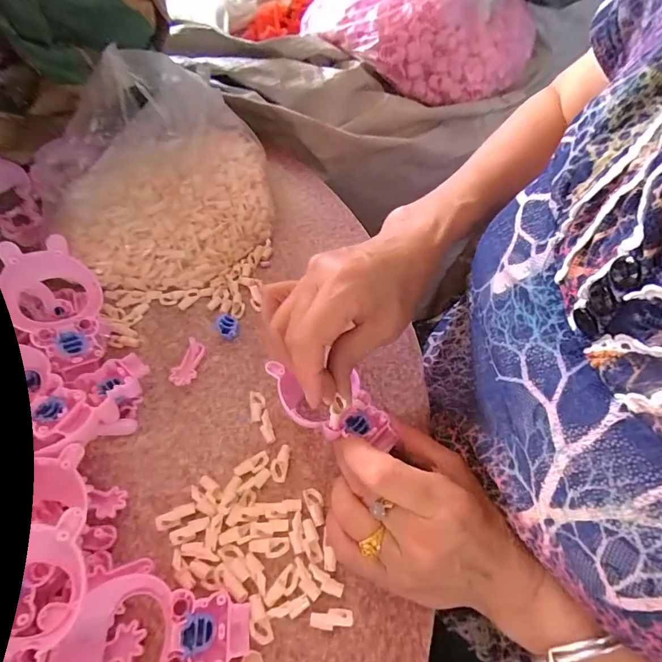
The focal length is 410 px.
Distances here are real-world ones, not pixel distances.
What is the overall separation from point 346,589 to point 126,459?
0.564 ft

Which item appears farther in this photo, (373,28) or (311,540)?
(373,28)

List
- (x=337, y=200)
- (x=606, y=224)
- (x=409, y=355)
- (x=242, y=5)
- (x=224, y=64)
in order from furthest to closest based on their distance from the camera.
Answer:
(x=242, y=5), (x=224, y=64), (x=337, y=200), (x=409, y=355), (x=606, y=224)

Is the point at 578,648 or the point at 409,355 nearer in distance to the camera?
the point at 578,648

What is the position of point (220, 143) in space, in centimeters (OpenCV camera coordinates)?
(-11.4, -19.5, 42.2)

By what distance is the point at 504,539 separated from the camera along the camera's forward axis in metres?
0.225

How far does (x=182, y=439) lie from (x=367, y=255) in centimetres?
18.8

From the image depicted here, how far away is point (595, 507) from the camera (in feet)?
0.541

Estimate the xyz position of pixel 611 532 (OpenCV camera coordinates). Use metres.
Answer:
(0.110, 0.079, 0.159)

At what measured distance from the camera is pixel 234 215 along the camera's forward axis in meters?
0.395

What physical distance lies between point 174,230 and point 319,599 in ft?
1.045

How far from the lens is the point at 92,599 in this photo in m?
0.217

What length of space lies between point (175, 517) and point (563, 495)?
8.81 inches

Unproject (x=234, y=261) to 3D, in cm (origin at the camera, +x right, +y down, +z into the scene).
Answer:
(-9.1, -6.7, 38.6)

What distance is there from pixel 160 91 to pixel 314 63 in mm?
228

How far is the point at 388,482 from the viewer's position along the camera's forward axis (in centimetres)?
20.7

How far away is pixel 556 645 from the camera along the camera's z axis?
0.218 meters

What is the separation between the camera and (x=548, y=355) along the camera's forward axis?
19.2 cm

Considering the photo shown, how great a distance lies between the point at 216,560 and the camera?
25.0 centimetres

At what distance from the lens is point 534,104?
1.142ft

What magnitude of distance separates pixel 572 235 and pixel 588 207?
1.2cm

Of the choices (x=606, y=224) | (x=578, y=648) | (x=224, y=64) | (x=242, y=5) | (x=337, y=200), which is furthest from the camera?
(x=242, y=5)
